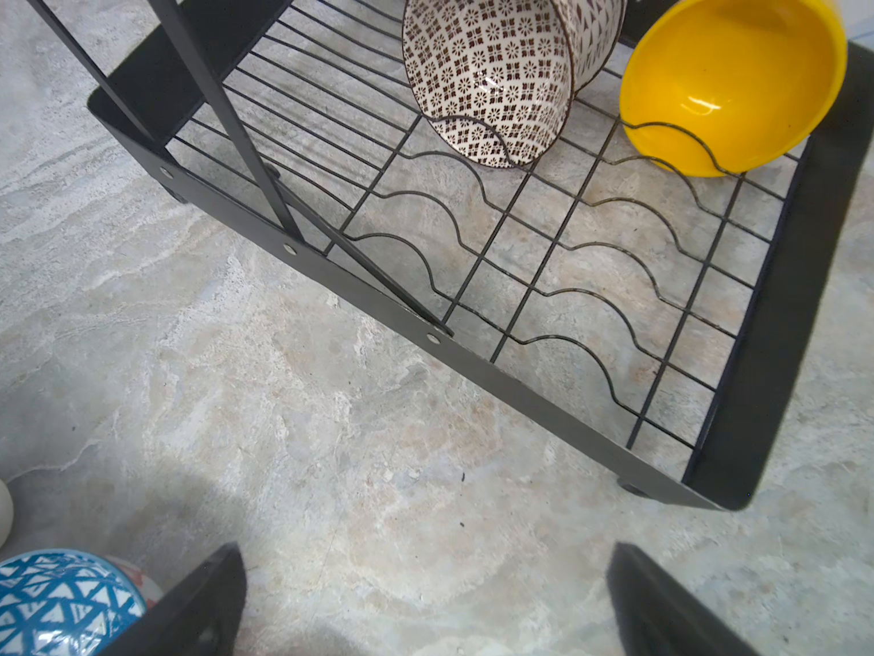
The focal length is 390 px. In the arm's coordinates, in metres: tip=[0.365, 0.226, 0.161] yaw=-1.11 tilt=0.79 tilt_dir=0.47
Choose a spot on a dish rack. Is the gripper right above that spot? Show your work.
Dish rack: at (742, 418)
Where the gripper would land: (426, 514)
Gap right in the image ≈ 0.163 m
Gap up in the image ≈ 0.044 m
Image right, in the arm's axes = (cos(yaw), sin(yaw)) = (cos(-1.11), sin(-1.11)) = (0.445, -0.896)
Image up, in the arm's axes = (-sin(yaw), cos(yaw)) = (0.896, 0.445)
Move = gap right × image right + gap up × image up = 0.163 × (0.445, -0.896) + 0.044 × (0.896, 0.445) = (0.112, -0.126) m
Goal = tip + move = (0.365, 0.226) + (0.112, -0.126) = (0.477, 0.100) m
Length of the move = √(0.112² + (-0.126)²) = 0.169 m
Lined up (within 0.02 m)? 0.169 ≥ 0.02, so no
